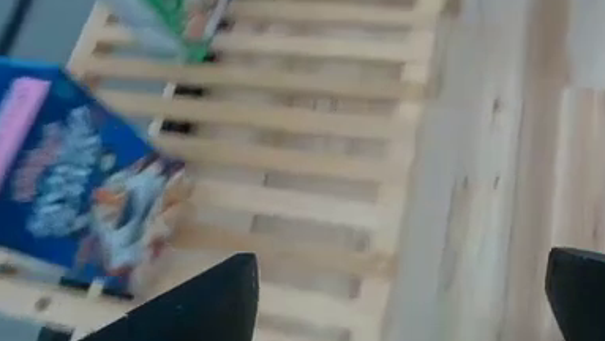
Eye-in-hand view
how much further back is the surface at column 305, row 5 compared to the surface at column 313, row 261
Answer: That's about 7.2 centimetres.
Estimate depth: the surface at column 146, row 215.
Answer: 27.5 centimetres or so.
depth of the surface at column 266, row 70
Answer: Around 33.3 centimetres.
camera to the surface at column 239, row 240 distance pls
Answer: Close to 28.9 centimetres.
